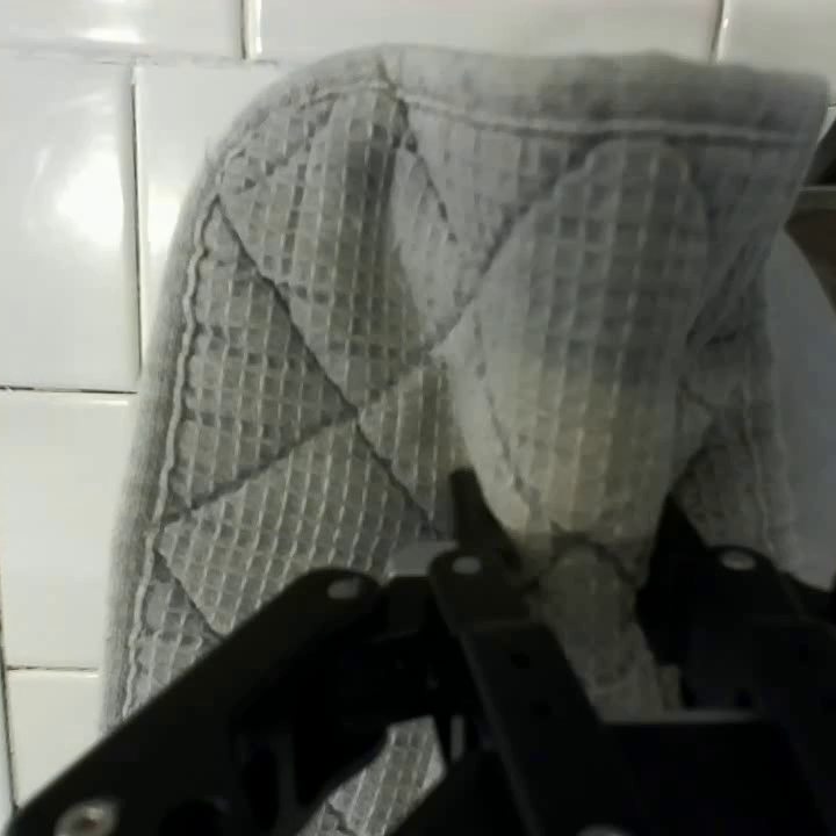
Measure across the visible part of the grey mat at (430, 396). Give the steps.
True span ≈ 12.1 cm
Opposite edges: (145, 376), (783, 421)
Apparent span = √((783 − 145)² + (421 − 376)²) = 640 px
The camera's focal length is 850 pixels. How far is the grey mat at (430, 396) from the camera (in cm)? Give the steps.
Depth = focal length × true span / apparent span = 850 × 12.1 / 640 = 16.1 cm
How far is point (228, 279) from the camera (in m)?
0.16
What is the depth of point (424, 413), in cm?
16.8
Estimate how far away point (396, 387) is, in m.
0.17
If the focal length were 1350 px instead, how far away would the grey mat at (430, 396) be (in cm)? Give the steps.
Depth = focal length × true span / apparent span = 1350 × 12.1 / 640 = 25.5 cm
